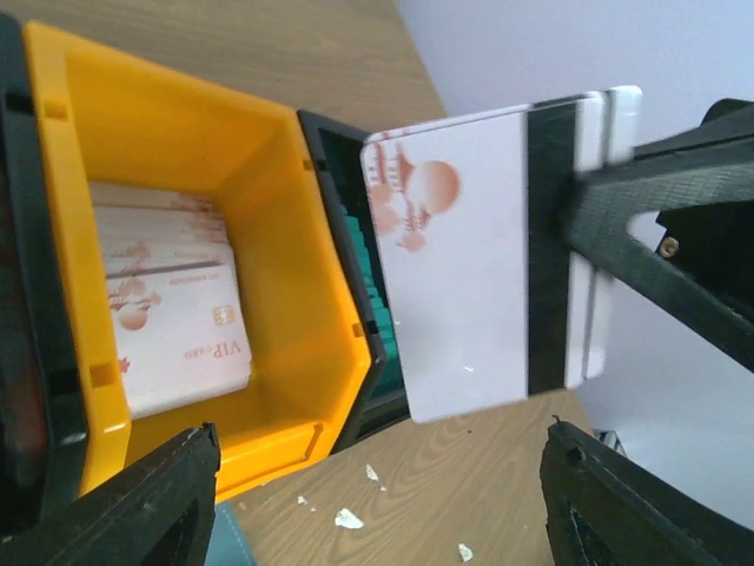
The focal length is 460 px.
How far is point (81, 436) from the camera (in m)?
0.12
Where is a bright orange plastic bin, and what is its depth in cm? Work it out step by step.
Pixel: (130, 120)
Endpoints: (181, 75), (234, 492)
Apparent size = √((234 - 181)² + (492 - 75)²) = 420 px
Actual size ≈ 17.8 cm
Distance from the camera = focal length × actual size / apparent size = 460 × 17.8 / 420 = 19.5 cm
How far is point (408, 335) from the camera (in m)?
0.13
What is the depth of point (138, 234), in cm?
22.7
